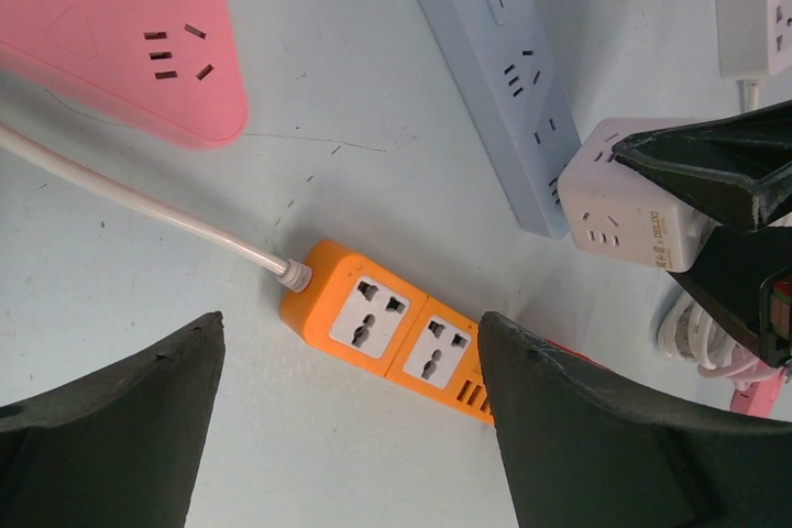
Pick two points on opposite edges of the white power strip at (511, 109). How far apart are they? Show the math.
Actual span: about 5.0 cm
Edge pixels: (476, 125), (561, 87)
Apparent span = sqrt((561 - 476)^2 + (125 - 87)^2) = 93 px
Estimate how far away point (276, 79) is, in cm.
21.5
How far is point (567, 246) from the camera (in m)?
0.33
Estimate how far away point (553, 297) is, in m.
0.34
